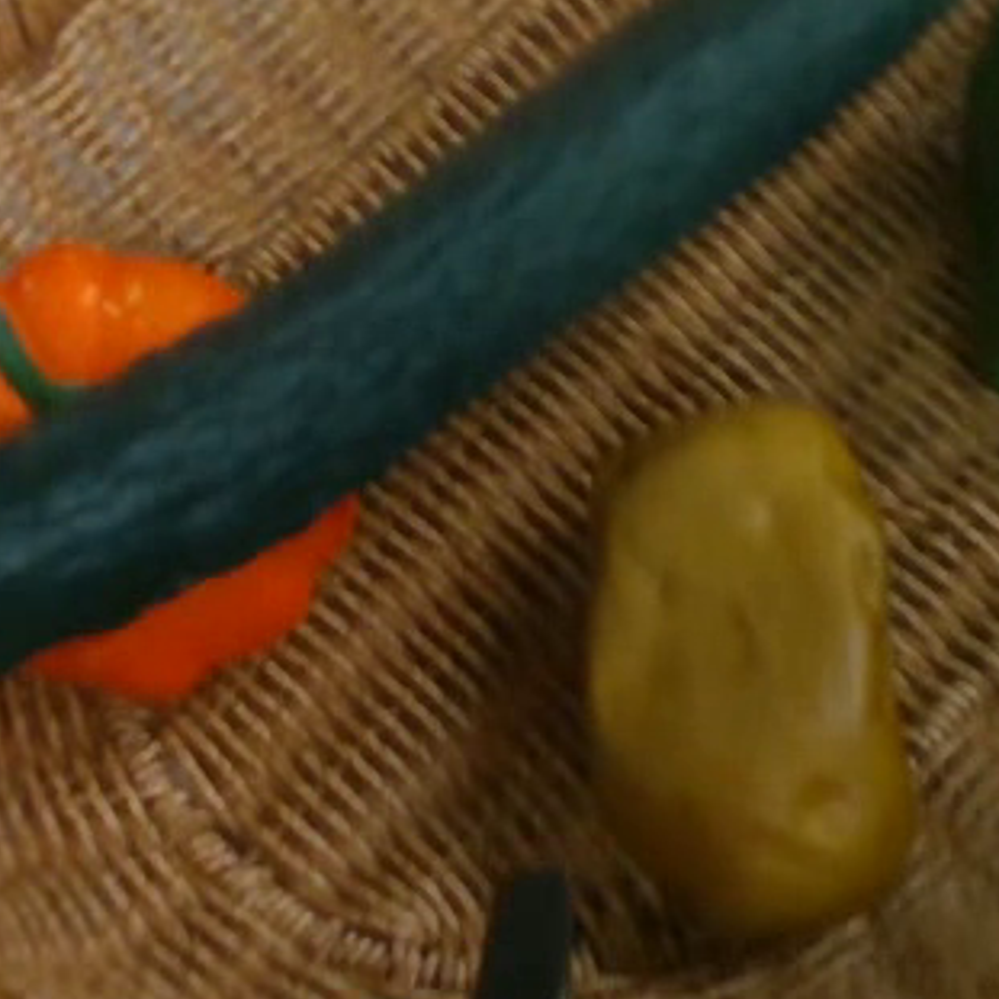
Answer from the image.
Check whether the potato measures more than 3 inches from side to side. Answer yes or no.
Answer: no
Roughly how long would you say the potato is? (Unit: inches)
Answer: roughly 3.6 inches
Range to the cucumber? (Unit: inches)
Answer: roughly 12.5 inches
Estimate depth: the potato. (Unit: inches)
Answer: roughly 12.4 inches
